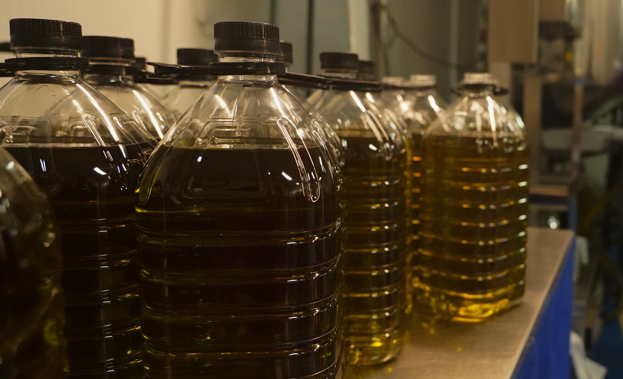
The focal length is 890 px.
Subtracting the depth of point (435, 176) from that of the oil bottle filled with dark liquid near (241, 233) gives -36.5 cm.
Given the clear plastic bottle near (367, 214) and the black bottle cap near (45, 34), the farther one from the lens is the clear plastic bottle.
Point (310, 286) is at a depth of 66.3 cm.
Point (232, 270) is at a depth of 64.8 cm.
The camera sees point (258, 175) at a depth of 64.0 cm.
